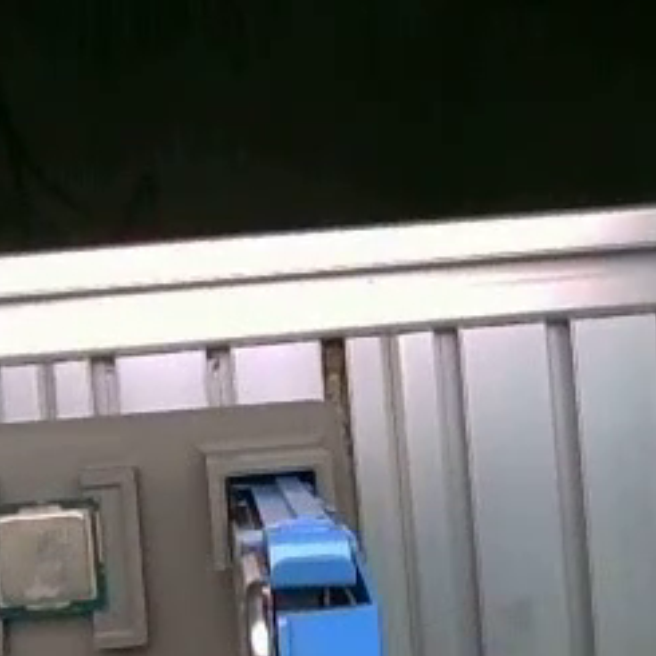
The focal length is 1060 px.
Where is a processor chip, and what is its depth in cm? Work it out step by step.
Position in the image: (44, 539)
Opposite edges: (41, 503), (51, 615)
Apparent span = sqrt((51 - 41)**2 + (615 - 503)**2) = 112 px
Actual span ~ 3.7 cm
Depth = focal length * actual span / apparent span = 1060 * 3.7 / 112 = 35.0 cm
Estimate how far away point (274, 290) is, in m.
0.369
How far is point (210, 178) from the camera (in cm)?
118.9
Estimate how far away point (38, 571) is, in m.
0.343
